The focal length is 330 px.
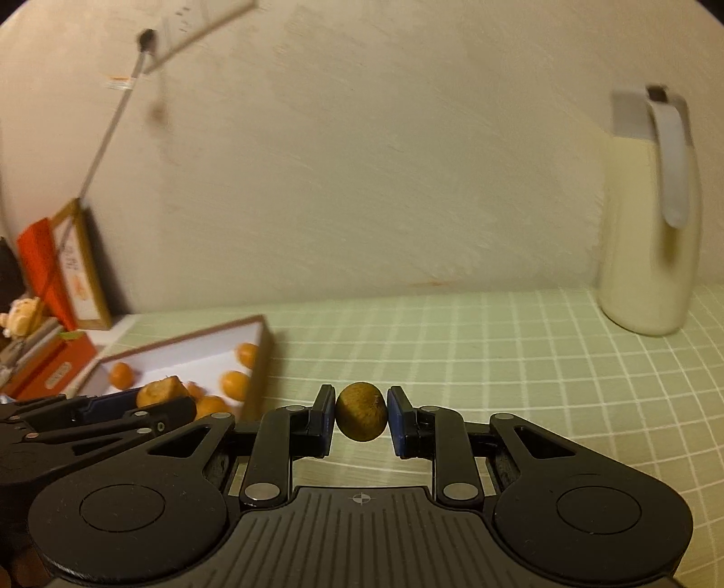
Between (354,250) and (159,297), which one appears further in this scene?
(159,297)

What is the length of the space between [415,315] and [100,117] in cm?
76.3

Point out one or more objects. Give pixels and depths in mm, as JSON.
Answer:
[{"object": "small brown fruit", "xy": [360, 413], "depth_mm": 117}]

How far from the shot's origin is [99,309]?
0.67 meters

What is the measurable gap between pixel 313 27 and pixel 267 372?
46.5cm

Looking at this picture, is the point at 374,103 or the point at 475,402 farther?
the point at 374,103

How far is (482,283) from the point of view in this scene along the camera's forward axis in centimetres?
47.1

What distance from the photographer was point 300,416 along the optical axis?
0.312 feet

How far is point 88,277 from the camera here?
0.64m

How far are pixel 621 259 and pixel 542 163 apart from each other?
15.9 cm

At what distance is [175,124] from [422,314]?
1.706ft

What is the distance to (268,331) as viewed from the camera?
441 millimetres

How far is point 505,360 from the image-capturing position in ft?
1.08

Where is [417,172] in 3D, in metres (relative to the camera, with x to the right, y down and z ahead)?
(0.073, -0.184, 0.416)

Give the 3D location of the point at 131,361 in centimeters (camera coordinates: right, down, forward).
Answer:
(-37.1, 8.0, 45.3)

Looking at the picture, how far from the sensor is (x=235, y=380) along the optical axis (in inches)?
13.95

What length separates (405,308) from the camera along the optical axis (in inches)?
18.16

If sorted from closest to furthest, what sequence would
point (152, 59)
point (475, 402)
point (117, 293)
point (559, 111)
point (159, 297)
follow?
point (475, 402), point (559, 111), point (152, 59), point (159, 297), point (117, 293)
